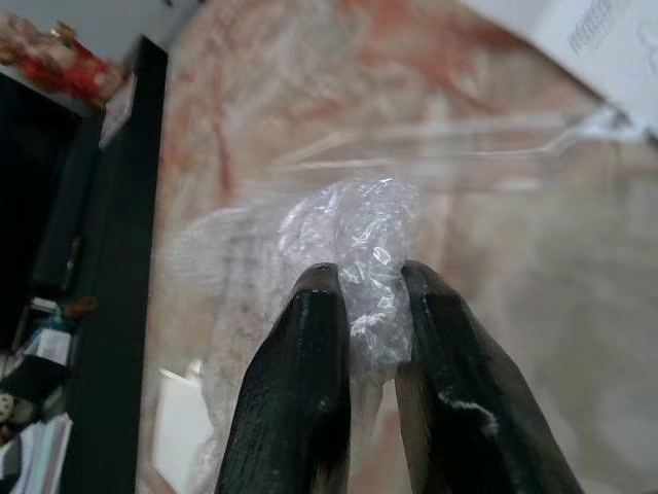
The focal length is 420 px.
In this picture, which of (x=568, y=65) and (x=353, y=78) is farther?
(x=353, y=78)

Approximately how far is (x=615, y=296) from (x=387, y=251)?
139 mm

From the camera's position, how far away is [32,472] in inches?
32.43

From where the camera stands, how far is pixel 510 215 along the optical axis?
0.223 metres

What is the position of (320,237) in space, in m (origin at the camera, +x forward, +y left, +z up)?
(0.117, 0.003, 0.002)

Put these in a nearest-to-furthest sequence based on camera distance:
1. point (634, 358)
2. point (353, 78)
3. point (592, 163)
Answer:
point (634, 358) → point (592, 163) → point (353, 78)

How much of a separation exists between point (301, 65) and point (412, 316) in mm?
419

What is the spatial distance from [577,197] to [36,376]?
113.3cm

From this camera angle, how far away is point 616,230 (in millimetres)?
188

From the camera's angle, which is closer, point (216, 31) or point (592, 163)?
point (592, 163)

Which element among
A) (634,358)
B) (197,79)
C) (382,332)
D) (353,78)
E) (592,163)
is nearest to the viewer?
(382,332)

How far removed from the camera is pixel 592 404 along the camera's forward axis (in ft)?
0.558

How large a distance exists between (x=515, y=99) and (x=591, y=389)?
16.5cm

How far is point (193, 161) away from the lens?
53.6 cm

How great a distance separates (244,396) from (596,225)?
19.0 centimetres

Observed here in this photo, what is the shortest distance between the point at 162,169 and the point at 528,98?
1.645ft

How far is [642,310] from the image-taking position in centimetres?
17.1

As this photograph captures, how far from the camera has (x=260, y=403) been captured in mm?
61

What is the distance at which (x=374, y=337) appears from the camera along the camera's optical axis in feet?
0.254

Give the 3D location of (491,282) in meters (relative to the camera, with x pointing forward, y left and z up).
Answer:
(0.216, -0.082, -0.020)

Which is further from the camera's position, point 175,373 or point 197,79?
point 197,79

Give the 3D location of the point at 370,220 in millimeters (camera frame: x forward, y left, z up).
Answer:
(103, -9, 6)

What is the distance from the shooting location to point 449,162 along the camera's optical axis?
0.261 meters
